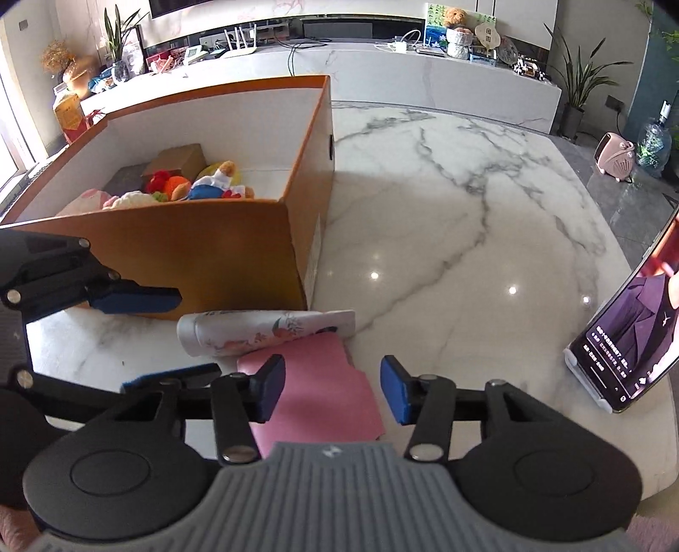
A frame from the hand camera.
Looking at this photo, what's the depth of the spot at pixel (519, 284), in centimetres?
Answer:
Looks like 24.5 cm.
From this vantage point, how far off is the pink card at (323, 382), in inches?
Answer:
Its depth is about 7.1 in.
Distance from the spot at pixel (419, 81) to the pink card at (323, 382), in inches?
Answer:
The distance is about 64.1 in.
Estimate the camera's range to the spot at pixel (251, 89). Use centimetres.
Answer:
That's 27.1 cm.
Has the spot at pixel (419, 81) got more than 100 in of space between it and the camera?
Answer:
no
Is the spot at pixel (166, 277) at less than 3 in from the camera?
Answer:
no
